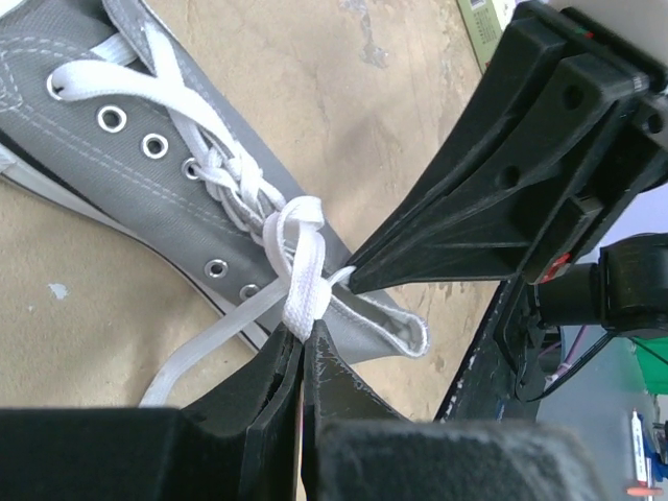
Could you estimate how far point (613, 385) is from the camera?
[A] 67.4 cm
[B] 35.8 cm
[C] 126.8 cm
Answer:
[A] 67.4 cm
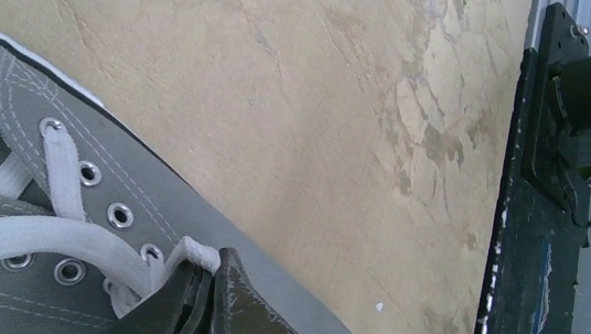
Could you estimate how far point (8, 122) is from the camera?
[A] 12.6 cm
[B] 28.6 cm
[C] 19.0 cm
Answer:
[A] 12.6 cm
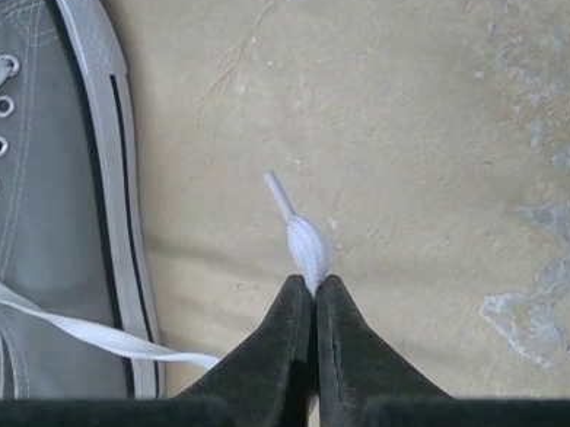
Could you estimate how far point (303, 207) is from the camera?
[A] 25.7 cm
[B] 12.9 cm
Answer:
[A] 25.7 cm
